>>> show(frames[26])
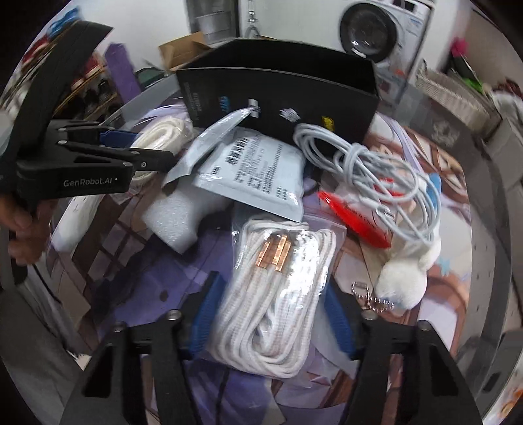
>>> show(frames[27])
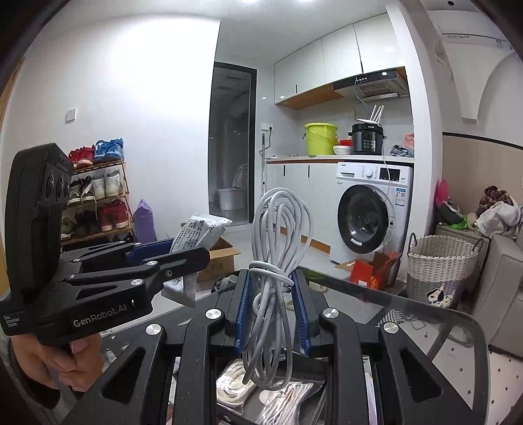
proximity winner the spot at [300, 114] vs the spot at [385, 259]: spot at [385, 259]
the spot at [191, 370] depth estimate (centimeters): 4.7
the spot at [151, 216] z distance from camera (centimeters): 106.4
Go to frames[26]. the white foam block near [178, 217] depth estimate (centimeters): 11.3
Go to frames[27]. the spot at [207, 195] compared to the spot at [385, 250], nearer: spot at [385, 250]
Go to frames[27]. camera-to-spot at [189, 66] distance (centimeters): 112.5
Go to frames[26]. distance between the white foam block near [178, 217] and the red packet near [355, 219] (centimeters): 11.2
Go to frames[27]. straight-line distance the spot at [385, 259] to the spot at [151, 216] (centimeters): 150.1
